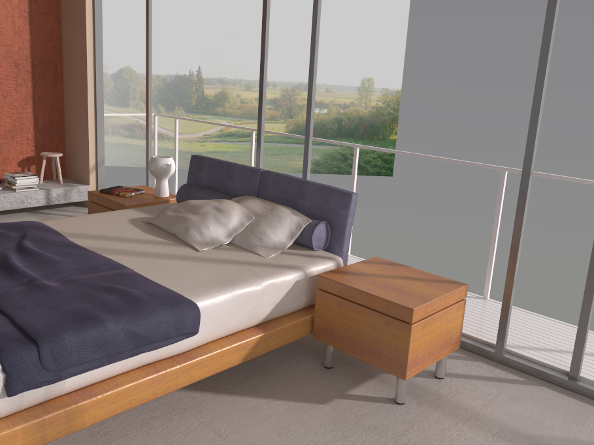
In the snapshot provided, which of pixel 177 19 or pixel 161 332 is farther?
pixel 177 19

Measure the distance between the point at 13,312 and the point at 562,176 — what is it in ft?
11.1

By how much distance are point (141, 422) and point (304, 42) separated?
71.2 feet

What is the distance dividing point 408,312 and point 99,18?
510cm

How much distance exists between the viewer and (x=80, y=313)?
2.45 metres

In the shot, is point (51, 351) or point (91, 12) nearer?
point (51, 351)

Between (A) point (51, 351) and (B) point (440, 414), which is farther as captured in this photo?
(B) point (440, 414)

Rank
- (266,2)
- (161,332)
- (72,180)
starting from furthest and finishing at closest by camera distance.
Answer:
1. (72,180)
2. (266,2)
3. (161,332)

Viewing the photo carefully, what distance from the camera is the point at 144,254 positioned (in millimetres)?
3376

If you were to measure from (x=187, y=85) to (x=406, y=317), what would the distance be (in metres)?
21.3

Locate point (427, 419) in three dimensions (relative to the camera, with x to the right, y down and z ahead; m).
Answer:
(0.65, 0.99, 2.93)

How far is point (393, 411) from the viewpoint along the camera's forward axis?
2.98m

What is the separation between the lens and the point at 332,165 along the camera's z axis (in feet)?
79.6

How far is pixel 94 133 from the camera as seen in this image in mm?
6538

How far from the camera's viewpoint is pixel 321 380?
323cm

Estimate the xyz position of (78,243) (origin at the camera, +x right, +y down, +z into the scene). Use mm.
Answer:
(-1327, 128, 3505)

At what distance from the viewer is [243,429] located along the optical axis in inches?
108

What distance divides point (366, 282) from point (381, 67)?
21580 mm

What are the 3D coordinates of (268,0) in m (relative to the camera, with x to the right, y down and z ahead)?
(-0.22, -1.73, 4.47)

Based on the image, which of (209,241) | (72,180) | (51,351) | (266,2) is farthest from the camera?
(72,180)

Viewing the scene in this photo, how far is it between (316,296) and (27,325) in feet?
4.97

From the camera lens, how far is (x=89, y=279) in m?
2.87

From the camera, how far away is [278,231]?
11.9ft
